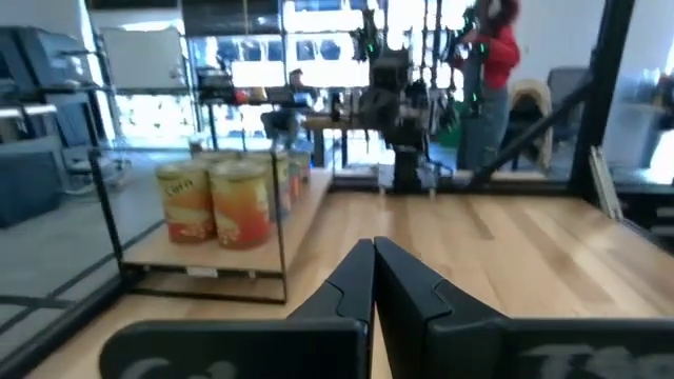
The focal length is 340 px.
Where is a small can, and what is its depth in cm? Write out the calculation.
Position in the image: (181, 177)
Edge pixels: (180, 162), (191, 242)
Size in the image = √((191 − 180)² + (242 − 162)²) = 81 px
Real size ≈ 10.2 cm
Depth = focal length × real size ÷ size in the image = 340 × 10.2 ÷ 81 = 42.8 cm
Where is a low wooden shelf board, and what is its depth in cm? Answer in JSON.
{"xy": [153, 252], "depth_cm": 41.9}
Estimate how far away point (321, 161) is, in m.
2.074
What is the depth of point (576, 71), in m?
3.412
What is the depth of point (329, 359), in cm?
3.6
